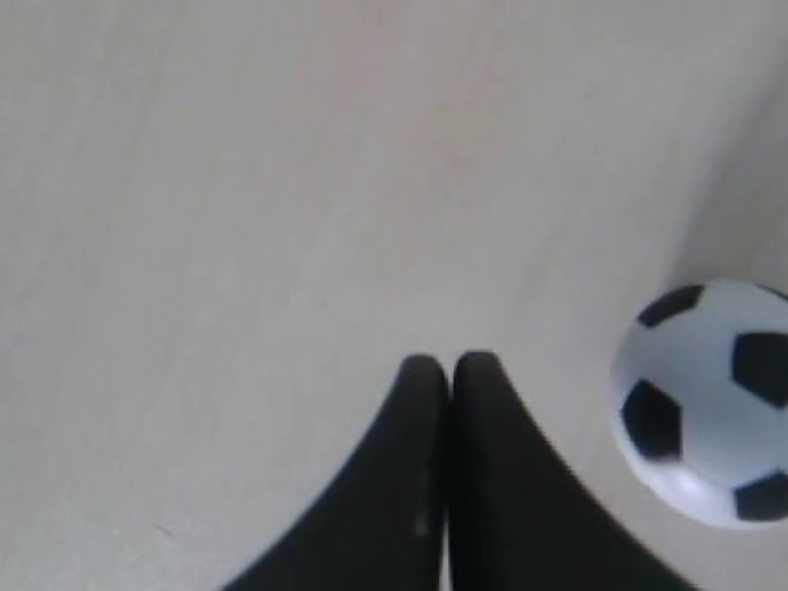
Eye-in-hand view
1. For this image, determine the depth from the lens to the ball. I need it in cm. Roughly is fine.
12 cm or so.
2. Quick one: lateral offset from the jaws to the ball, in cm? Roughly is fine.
Roughly 4 cm right for the ball.
